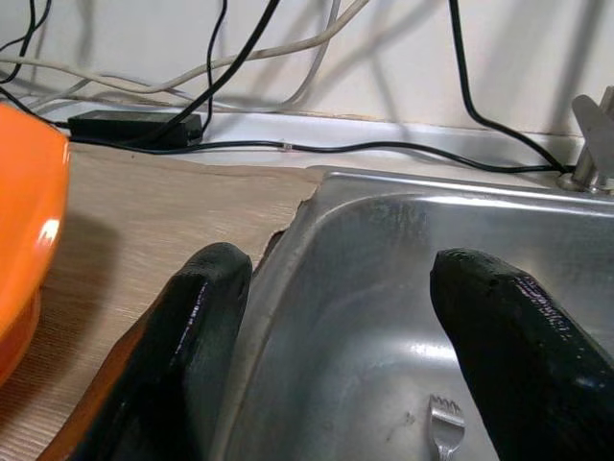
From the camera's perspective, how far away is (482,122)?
0.337m

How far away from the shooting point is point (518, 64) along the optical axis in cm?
37.9

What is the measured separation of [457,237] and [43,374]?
309mm

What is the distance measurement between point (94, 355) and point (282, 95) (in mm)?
353

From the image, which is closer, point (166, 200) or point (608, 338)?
point (166, 200)

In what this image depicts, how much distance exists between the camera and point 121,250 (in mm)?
218

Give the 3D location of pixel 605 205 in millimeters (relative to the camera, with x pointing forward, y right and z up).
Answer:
(322, 252, 18)

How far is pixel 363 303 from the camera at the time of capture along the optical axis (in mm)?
347

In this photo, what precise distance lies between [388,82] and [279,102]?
4.80 inches

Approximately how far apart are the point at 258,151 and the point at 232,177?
0.318 ft

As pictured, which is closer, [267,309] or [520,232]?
[267,309]

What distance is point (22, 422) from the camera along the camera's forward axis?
0.118m

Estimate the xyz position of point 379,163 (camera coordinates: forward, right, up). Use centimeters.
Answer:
(39.9, 7.5, 6.5)

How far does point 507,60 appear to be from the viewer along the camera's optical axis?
379mm

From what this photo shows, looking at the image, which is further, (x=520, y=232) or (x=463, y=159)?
(x=463, y=159)

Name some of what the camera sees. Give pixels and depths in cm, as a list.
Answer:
- fork [444, 423]: 31.5 cm

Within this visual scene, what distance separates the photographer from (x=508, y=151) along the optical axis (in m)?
0.393

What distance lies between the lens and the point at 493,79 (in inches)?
15.28
